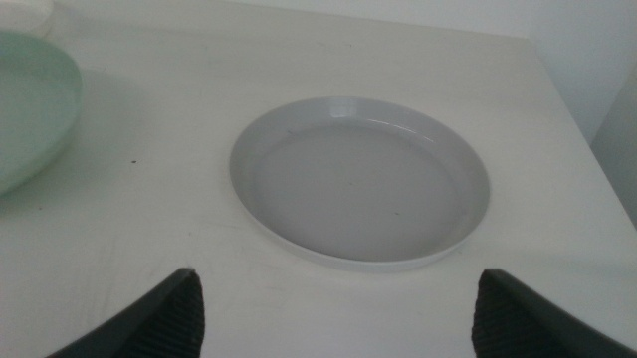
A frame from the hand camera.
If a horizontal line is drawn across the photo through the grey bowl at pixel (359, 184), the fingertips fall below it.
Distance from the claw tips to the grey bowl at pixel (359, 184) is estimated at 8.3 inches.
